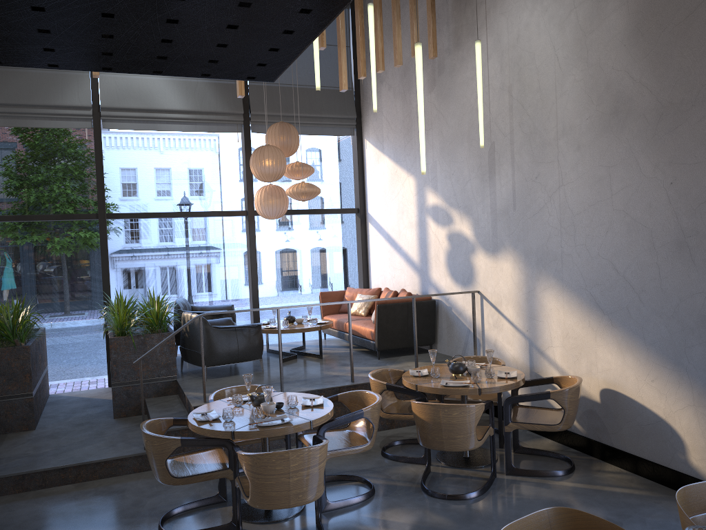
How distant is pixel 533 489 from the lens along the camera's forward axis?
4.79 metres

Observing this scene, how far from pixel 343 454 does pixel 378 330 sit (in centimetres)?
301

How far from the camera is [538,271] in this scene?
6011 mm

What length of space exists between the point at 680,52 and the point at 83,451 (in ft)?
19.7

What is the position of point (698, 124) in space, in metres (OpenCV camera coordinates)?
(2.44, -0.99, 4.33)

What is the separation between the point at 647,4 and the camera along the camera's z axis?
4.67 metres

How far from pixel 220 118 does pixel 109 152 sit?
1737 centimetres

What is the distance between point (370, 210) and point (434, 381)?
15.6 ft

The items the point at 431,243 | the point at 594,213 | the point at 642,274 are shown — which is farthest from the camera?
the point at 431,243

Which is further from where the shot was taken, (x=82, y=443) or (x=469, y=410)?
(x=82, y=443)

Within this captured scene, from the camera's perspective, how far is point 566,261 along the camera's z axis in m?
5.64

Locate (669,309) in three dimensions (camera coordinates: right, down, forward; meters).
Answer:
(2.40, 0.34, 4.63)

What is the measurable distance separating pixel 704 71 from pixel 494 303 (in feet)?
10.4

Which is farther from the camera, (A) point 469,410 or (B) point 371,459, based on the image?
(B) point 371,459

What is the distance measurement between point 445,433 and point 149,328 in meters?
3.87

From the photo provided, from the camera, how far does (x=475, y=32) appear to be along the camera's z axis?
22.2ft

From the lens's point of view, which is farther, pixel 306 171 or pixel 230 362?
pixel 306 171

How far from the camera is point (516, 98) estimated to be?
20.3 feet

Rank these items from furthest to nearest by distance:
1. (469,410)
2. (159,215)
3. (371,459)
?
(159,215) → (371,459) → (469,410)

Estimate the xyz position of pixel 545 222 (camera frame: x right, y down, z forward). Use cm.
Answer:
(185, -41, 588)

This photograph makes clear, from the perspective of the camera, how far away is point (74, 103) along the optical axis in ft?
26.9

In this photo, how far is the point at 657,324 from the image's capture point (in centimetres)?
474

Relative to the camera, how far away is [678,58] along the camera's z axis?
4.45 meters
